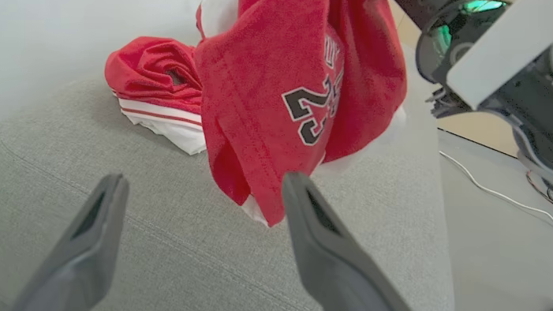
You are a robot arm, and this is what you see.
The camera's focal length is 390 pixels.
The distance from the camera to the spot at (511, 203) is one thousand four hundred forty-three millimetres.
The distance from the camera to the spot at (230, 271) is three hundred forty-eight millimetres.
The distance from the camera to the spot at (107, 64) is four hundred five millimetres.
The distance from the camera to the spot at (349, 281) is seventy-seven millimetres.
